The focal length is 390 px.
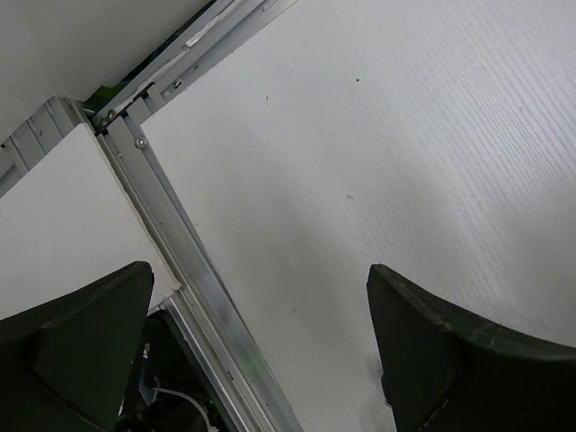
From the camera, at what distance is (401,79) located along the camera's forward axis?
0.291 meters

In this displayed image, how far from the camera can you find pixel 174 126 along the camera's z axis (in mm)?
347

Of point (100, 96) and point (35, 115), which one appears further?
point (100, 96)

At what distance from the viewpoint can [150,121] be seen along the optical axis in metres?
0.353

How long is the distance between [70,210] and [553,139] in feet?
1.351

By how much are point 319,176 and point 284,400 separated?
0.199m

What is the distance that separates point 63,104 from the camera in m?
0.380

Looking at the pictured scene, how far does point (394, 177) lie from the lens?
0.296m

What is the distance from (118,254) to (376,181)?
9.67 inches

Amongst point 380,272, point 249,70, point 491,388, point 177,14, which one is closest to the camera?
point 491,388

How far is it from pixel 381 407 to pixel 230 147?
0.812ft

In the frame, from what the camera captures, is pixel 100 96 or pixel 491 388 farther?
pixel 100 96

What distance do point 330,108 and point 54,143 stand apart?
0.913 feet

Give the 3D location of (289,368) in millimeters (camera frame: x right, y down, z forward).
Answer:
(1, 131, 330)

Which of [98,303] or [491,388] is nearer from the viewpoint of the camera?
[491,388]

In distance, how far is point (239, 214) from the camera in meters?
0.334

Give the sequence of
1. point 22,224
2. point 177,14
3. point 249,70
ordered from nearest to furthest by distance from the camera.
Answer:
point 249,70 < point 177,14 < point 22,224

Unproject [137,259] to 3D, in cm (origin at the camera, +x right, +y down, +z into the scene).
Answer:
(-14.1, 4.1, 35.8)

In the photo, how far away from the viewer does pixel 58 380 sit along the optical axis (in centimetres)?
8.2

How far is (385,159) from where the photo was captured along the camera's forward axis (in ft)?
0.975

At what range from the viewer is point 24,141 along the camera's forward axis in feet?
1.289

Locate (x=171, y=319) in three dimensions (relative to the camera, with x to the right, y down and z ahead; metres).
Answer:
(-0.111, 0.098, 0.362)

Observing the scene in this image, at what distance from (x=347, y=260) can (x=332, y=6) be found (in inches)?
7.70
